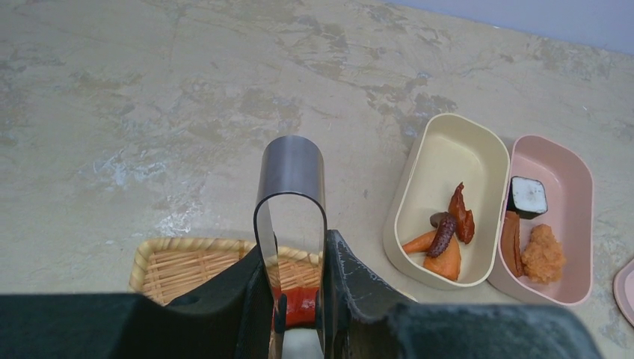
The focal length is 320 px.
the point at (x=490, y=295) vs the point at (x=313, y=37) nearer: the point at (x=490, y=295)
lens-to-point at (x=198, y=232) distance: 31 centimeters
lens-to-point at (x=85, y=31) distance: 38 centimeters
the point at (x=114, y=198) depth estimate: 30 centimeters
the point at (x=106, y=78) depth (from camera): 36 centimeters
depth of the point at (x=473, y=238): 34 centimeters
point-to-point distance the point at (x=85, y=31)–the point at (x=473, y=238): 50 centimeters
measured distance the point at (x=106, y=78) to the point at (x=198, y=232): 21 centimeters
